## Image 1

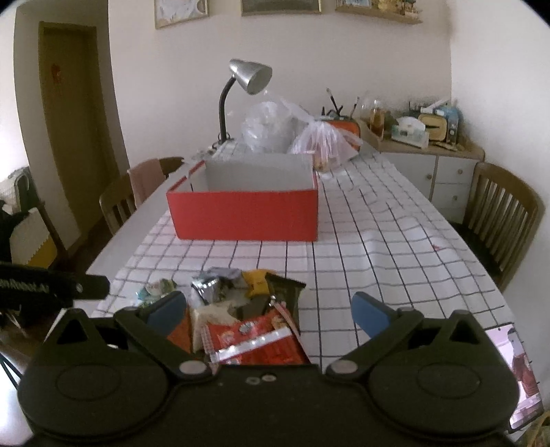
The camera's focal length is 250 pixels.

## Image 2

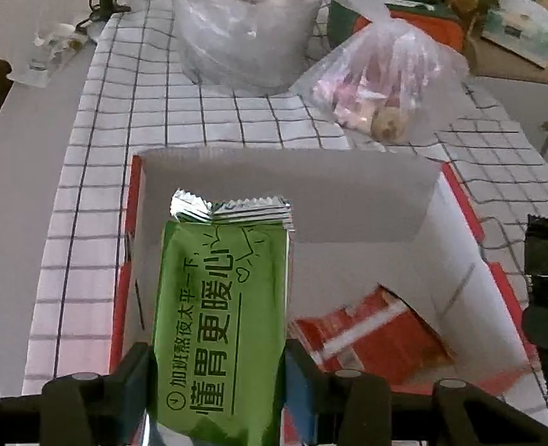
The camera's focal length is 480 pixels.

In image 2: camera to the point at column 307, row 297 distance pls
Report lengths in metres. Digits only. 0.423
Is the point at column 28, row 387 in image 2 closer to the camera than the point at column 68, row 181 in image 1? Yes
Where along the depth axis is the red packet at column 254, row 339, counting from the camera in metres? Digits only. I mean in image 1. 0.250
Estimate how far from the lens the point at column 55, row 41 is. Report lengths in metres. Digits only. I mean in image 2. 0.731
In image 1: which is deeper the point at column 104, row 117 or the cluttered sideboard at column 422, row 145 point at column 104, row 117
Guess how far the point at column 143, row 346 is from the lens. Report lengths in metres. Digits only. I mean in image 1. 0.062
